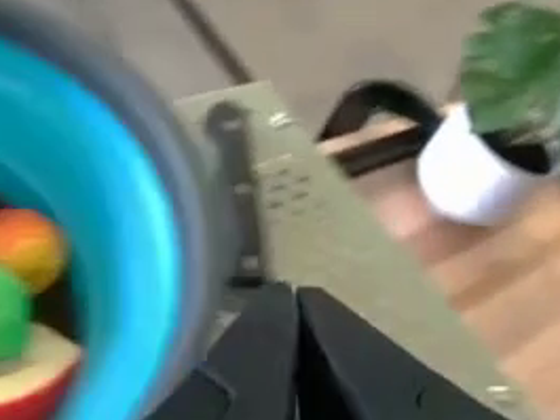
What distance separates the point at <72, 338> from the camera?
22.9 cm
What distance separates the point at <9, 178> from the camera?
25.2 cm
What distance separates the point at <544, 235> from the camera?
63.4 cm
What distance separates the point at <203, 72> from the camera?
199.8 cm
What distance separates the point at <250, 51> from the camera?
213.8 cm
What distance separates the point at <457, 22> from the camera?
272.8 cm
